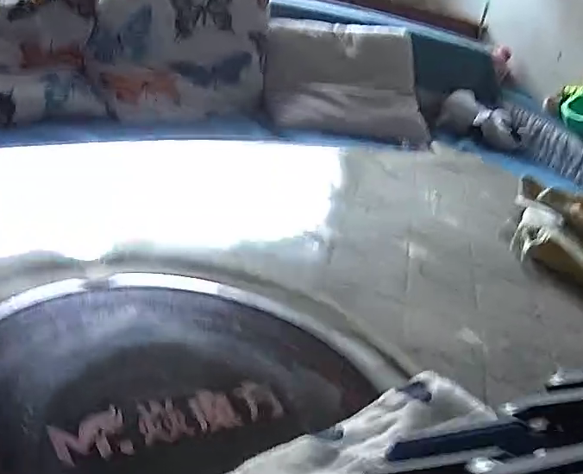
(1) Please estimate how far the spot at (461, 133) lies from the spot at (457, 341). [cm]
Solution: 207.4 centimeters
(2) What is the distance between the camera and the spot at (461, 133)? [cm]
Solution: 234.7 centimeters
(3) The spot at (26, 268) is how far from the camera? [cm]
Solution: 36.0 centimeters
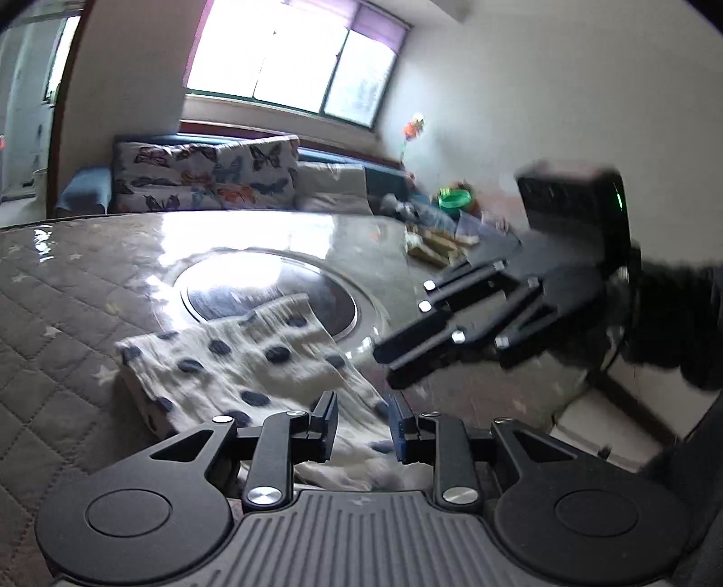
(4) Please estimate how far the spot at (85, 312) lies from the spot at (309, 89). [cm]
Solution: 309.4 centimeters
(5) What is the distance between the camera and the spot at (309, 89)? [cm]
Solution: 253.2 centimeters
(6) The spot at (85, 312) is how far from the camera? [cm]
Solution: 26.7 centimeters
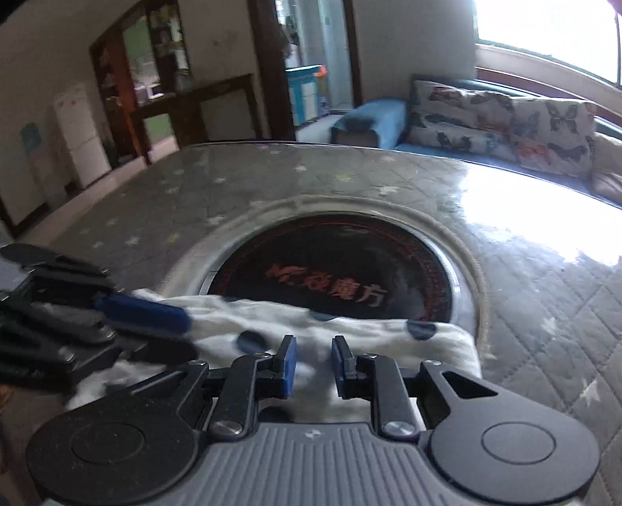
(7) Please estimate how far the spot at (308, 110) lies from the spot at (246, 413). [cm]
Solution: 350.9 centimeters
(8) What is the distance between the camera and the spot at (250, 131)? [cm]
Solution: 245.3 centimeters
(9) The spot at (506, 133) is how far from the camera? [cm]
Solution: 124.7 centimeters
